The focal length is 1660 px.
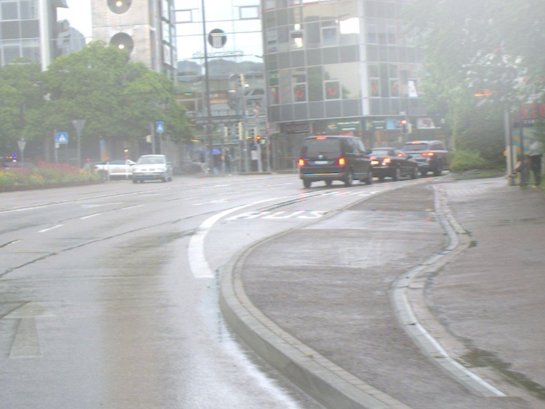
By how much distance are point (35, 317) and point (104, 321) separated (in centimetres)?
103

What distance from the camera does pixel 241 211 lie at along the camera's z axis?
3948 centimetres

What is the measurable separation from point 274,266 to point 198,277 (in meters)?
1.07

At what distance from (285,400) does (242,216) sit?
26624mm

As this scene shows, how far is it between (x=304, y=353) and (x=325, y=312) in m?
2.98

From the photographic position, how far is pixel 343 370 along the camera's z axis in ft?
34.0

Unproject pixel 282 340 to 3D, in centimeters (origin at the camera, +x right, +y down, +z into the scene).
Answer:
(7, 100, 1227)

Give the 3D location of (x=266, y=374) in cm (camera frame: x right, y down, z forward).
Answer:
(-4, 112, 1108)

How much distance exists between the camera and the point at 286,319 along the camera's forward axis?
525 inches

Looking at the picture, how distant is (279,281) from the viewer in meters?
17.0

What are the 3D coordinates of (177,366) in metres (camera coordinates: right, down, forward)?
(-0.68, 1.15, 11.85)

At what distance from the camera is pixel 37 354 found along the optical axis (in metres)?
12.5

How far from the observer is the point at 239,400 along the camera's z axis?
10082 mm

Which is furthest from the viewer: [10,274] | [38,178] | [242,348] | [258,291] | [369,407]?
[38,178]

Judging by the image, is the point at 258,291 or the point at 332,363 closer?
the point at 332,363

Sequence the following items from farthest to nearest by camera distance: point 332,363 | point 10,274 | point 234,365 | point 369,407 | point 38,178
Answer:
point 38,178 → point 10,274 → point 234,365 → point 332,363 → point 369,407

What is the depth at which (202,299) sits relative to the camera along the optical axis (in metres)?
17.1

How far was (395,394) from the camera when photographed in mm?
9403

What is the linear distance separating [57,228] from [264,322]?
20.9 meters

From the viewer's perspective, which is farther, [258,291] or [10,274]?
[10,274]

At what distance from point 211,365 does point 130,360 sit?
680 millimetres

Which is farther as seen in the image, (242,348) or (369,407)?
(242,348)

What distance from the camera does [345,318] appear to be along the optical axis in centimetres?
1377
